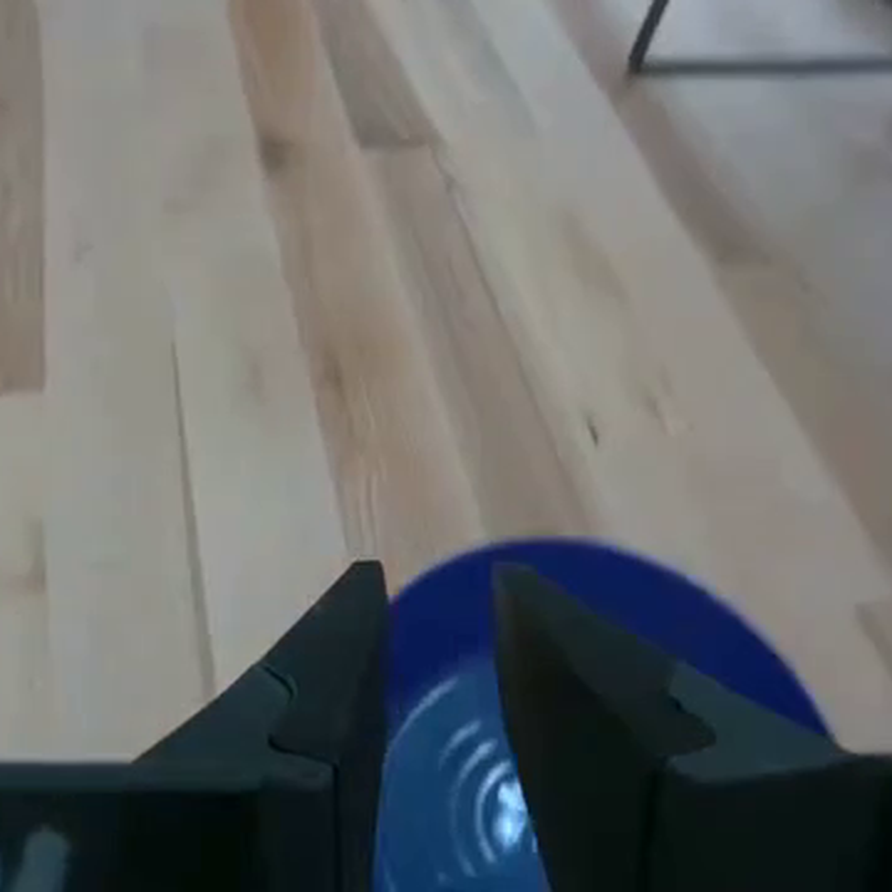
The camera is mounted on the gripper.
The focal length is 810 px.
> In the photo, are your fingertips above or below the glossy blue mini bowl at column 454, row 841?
above
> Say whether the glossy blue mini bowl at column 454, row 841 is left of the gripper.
no
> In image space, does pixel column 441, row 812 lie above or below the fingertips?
below
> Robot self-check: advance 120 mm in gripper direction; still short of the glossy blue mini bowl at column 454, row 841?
no
